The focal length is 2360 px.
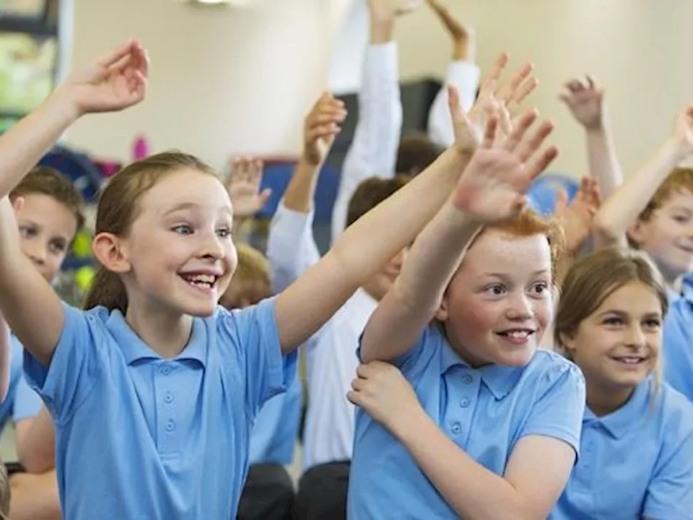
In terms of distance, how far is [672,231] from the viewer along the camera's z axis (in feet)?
18.0

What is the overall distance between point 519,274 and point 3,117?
10179mm

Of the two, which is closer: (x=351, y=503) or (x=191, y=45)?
(x=351, y=503)

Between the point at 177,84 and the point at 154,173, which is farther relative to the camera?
the point at 177,84

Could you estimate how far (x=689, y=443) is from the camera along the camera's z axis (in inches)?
170

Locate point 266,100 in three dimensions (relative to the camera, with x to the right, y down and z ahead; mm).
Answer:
(-539, -1071, 15814)

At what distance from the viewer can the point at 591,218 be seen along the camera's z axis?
5258 millimetres

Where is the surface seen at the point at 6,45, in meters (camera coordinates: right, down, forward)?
(-1.99, -1.25, 13.81)

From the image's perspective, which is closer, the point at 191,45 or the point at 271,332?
the point at 271,332

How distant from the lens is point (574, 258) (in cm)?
523

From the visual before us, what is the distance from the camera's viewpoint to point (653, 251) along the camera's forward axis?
553 cm

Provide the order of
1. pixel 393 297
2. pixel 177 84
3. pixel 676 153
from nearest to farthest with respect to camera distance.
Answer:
pixel 393 297 < pixel 676 153 < pixel 177 84

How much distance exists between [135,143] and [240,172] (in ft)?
26.8

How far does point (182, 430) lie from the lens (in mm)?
3265

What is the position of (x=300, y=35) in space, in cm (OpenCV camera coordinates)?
(-31, -152, 1605)

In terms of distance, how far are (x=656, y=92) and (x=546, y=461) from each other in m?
7.10

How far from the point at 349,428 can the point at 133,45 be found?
2.10m

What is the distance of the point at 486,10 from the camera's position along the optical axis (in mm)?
13138

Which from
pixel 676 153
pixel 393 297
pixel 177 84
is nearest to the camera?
pixel 393 297

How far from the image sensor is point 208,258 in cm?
331

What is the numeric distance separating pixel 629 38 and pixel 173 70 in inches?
206

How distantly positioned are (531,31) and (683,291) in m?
6.93

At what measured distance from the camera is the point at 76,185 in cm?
968
